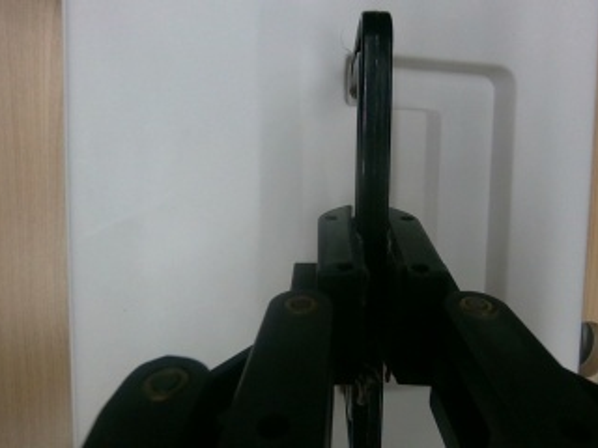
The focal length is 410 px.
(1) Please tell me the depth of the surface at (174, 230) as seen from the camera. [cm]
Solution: 15.3 centimeters, roughly.
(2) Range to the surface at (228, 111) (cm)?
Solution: It's 14.6 centimeters away.
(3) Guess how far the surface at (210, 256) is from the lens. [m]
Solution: Estimated at 0.156 meters.
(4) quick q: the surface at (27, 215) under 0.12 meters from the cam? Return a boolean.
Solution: false
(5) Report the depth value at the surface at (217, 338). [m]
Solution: The depth is 0.162 meters.
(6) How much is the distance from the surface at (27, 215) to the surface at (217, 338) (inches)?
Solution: 7.1 inches
